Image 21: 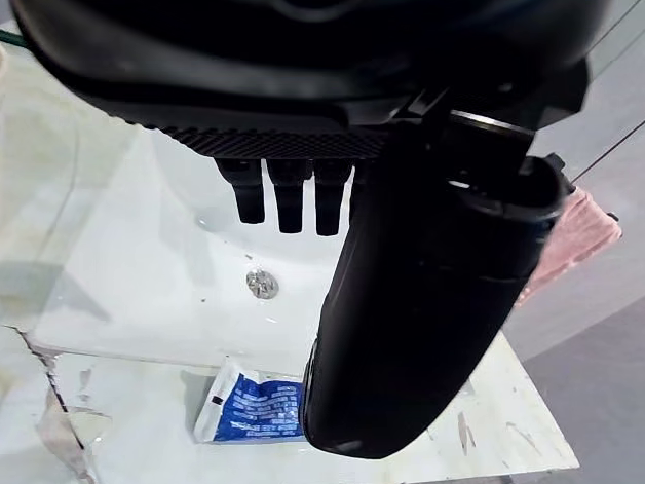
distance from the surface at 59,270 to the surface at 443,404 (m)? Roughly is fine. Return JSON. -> {"answer_m": 0.28}
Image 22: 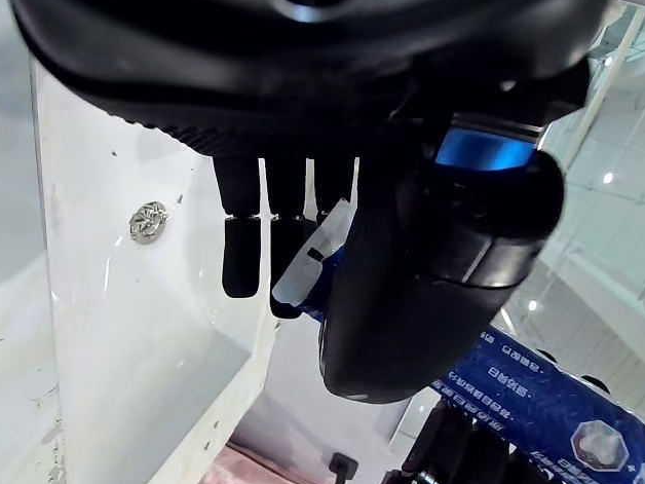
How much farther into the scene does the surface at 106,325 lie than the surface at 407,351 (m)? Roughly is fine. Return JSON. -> {"answer_m": 0.33}
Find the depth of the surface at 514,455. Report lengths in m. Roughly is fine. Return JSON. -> {"answer_m": 0.14}
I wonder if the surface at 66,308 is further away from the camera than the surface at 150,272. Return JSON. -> {"answer": false}
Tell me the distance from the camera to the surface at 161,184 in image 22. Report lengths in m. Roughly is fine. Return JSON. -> {"answer_m": 0.41}
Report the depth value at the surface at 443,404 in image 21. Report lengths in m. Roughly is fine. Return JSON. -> {"answer_m": 0.06}
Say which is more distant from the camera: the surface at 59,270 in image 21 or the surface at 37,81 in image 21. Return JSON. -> {"answer": "surface at 37,81 in image 21"}
